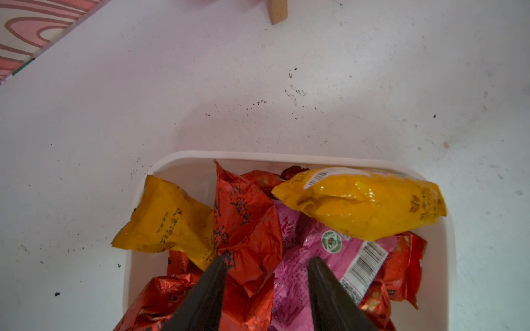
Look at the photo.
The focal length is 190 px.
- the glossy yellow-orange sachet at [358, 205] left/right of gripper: right
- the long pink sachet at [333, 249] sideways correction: 5 centimeters right
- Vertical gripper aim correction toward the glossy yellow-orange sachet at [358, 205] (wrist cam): up
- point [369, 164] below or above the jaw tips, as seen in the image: above
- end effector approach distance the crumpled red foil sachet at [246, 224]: 3 centimeters
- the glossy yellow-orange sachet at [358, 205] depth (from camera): 10 centimeters
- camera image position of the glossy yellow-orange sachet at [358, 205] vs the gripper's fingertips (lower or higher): higher
